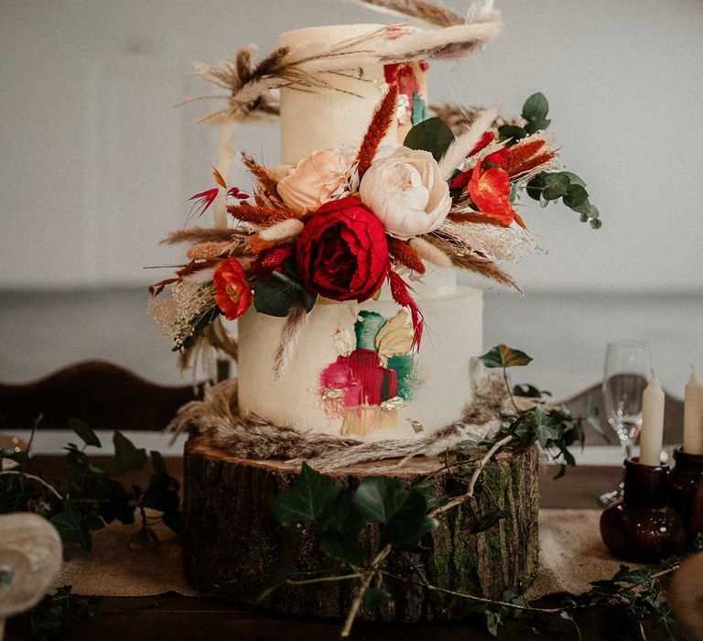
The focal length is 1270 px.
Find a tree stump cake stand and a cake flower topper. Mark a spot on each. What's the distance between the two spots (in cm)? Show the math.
Tree stump cake stand: pixel (444, 558), depth ≈ 124.4 cm
Cake flower topper: pixel (368, 221), depth ≈ 118.2 cm
Difference in the image plane ≈ 33.2 cm
Depth difference = 124.4 − 118.2 = 6.2 cm
Total distance = √(difference in the image plane² + depth difference²) = √(33.2² + 6.2²) = 33.8 cm
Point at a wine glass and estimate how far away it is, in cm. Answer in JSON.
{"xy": [624, 396], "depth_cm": 157.9}
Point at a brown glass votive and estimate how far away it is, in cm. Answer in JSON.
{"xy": [643, 516], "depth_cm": 135.4}
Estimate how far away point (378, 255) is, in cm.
117.7
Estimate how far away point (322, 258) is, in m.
1.181
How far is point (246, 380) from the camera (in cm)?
135.2
